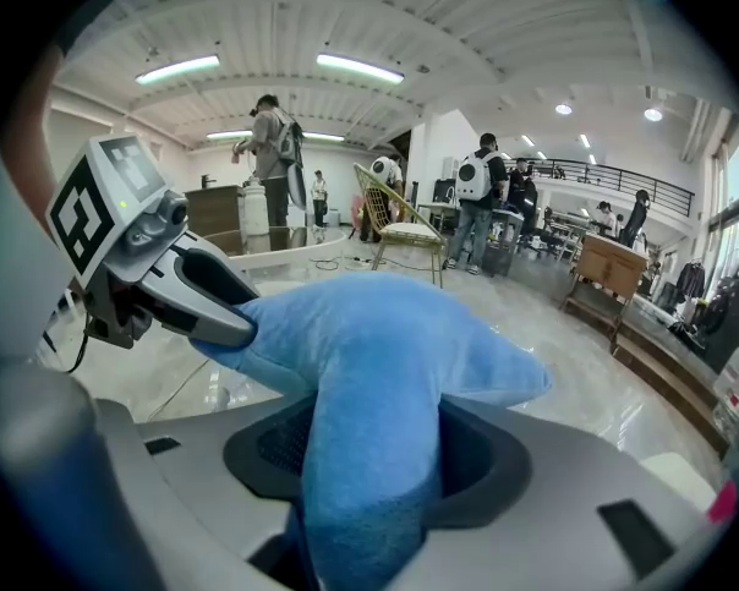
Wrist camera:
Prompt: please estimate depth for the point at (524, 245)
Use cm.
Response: It's roughly 255.4 centimeters from the lens.

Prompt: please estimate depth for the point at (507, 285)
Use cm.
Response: It's roughly 177.1 centimeters from the lens.

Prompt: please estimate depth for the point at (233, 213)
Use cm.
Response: It's roughly 126.7 centimeters from the lens.

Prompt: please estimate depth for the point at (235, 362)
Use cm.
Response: It's roughly 13.5 centimeters from the lens.

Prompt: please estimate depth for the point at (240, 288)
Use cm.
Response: It's roughly 18.0 centimeters from the lens.

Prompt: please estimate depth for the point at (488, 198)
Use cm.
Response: It's roughly 160.1 centimeters from the lens.

